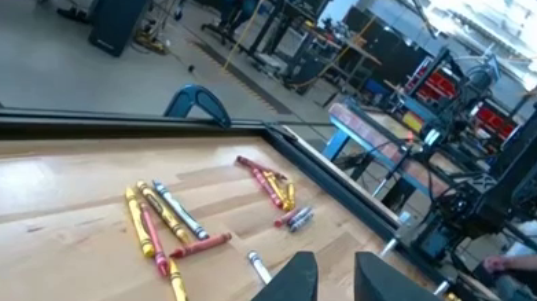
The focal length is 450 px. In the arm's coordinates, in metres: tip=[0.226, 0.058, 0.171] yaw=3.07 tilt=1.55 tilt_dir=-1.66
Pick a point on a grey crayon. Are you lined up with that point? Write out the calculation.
Grey crayon: pixel (162, 191)
Spot straight below the gripper: below the picture
Gap right in the picture ≈ -0.069 m
Gap up in the picture ≈ 0.334 m
Picture right, in the arm's axes = (cos(yaw), sin(yaw)) = (cos(3.07), sin(3.07)) = (-0.997, 0.072)
Picture up, in the arm's axes = (-sin(yaw), cos(yaw)) = (-0.072, -0.997)
Move = gap right · picture right + gap up · picture up = -0.069 · (-0.997, 0.072) + 0.334 · (-0.072, -0.997) = (0.045, -0.338) m
New position = tip + move = (0.226, 0.058) + (0.045, -0.338) = (0.271, -0.280) m
Distance to move = √(0.045² + (-0.338)²) = 0.341 m
Lined up (within 0.02 m)? 0.341 ≥ 0.02, so no
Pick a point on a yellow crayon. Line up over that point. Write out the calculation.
Yellow crayon: pixel (147, 246)
Spot straight below the gripper: below the picture
Gap right in the picture ≈ -0.051 m
Gap up in the picture ≈ 0.241 m
Picture right, in the arm's axes = (cos(yaw), sin(yaw)) = (cos(3.07), sin(3.07)) = (-0.997, 0.072)
Picture up, in the arm's axes = (-sin(yaw), cos(yaw)) = (-0.072, -0.997)
Move = gap right · picture right + gap up · picture up = -0.051 · (-0.997, 0.072) + 0.241 · (-0.072, -0.997) = (0.033, -0.244) m
New position = tip + move = (0.226, 0.058) + (0.033, -0.244) = (0.259, -0.186) m
Distance to move = √(0.033² + (-0.244)²) = 0.246 m
Already lined up (within 0.02 m)? 0.246 ≥ 0.02, so no
